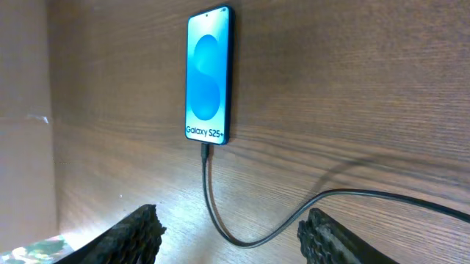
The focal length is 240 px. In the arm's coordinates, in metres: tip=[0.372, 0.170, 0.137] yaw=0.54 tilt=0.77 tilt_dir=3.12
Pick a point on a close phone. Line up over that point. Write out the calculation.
Close phone: pixel (209, 53)
Where the gripper would land: (339, 166)
Error right in the picture ~ -0.146 m
Error up in the picture ~ 0.118 m
Picture right, in the arm's axes = (cos(yaw), sin(yaw)) = (cos(0.54), sin(0.54)) = (0.858, 0.514)
Picture up, in the arm's axes = (-sin(yaw), cos(yaw)) = (-0.514, 0.858)
Move = error right * picture right + error up * picture up = -0.146 * (0.858, 0.514) + 0.118 * (-0.514, 0.858) = (-0.186, 0.026) m
New position = tip + move = (0.372, 0.170) + (-0.186, 0.026) = (0.186, 0.196) m
Length of the move = sqrt((-0.186)**2 + 0.026**2) = 0.188 m
Lined up before moving (within 0.02 m)? 0.188 >= 0.02, so no
